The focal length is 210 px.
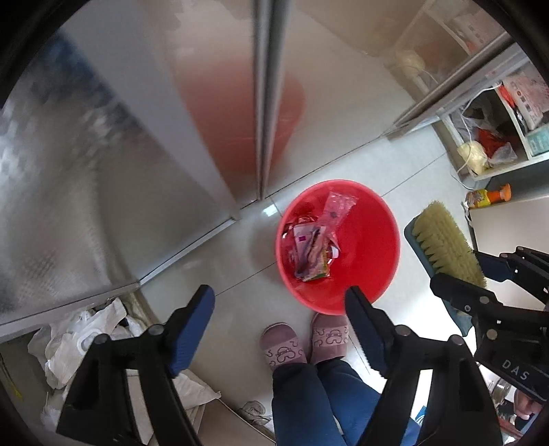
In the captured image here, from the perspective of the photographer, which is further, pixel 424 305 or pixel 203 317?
pixel 424 305

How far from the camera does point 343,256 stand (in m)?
0.456

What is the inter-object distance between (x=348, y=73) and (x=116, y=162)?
18.0 cm

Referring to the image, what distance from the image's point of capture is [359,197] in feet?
1.073

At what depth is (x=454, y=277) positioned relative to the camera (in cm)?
10.0

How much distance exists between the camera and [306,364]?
0.432 meters

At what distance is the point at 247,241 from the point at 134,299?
33.2 centimetres

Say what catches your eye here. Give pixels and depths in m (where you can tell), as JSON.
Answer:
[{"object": "floor tiles", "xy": [404, 178], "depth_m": 0.547}, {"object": "orange-capped bottle", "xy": [487, 197]}, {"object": "pink clear packet", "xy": [338, 208]}]

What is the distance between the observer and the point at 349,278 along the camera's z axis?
41.3 cm

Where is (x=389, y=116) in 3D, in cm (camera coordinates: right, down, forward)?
(22.8, -23.0, 33.4)

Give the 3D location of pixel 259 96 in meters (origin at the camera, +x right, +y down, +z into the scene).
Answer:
(-0.012, -0.087, 0.116)

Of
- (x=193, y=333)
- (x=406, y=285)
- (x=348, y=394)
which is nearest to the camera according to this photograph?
(x=193, y=333)

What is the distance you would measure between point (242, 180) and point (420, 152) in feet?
2.105

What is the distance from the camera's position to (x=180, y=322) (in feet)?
0.245

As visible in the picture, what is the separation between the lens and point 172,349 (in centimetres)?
6.2

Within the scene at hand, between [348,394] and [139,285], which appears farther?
[139,285]

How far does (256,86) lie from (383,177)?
54.5 cm

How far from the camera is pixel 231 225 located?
50.3cm
